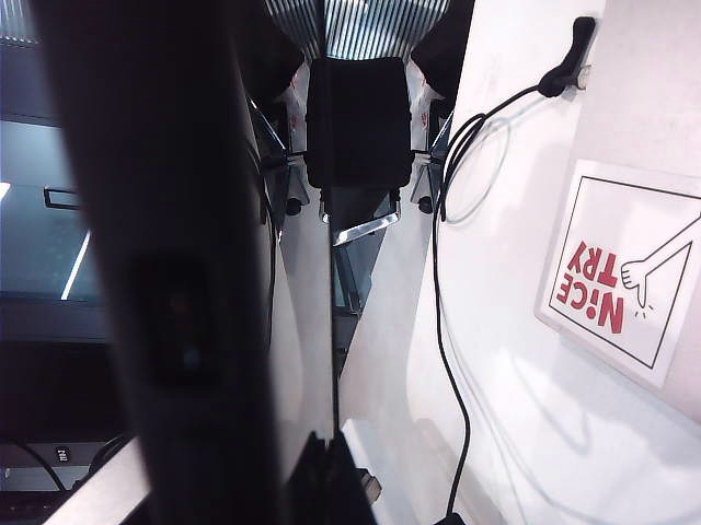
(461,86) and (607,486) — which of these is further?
(461,86)

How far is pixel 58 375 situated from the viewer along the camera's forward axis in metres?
2.796

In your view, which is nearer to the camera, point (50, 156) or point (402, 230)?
point (402, 230)

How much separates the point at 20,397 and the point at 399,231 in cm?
225.2

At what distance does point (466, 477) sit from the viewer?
0.408m

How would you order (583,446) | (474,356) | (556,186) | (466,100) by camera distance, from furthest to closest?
(466,100) > (474,356) > (556,186) > (583,446)

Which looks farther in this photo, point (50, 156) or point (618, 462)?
point (50, 156)

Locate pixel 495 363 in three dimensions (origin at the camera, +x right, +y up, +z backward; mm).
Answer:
(104, -77, -374)

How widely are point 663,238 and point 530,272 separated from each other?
4.82 inches

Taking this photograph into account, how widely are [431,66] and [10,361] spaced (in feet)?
8.810

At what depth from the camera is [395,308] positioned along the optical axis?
2234mm

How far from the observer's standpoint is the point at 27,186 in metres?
2.991

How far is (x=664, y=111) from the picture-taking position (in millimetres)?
225

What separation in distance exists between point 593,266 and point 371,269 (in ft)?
7.726

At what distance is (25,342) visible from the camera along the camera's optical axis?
2799 millimetres

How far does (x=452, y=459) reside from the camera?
43.0 centimetres

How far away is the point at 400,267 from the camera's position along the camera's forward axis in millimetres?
2210

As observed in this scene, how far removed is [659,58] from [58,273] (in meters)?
3.320

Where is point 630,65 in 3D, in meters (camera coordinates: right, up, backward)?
(0.134, 0.096, -0.246)

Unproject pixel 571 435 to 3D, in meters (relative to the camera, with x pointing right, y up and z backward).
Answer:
(0.126, -0.103, -0.295)

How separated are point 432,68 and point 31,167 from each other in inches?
89.56

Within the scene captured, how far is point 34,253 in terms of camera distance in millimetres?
2936

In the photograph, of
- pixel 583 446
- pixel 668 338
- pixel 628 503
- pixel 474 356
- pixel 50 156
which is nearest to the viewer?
pixel 668 338
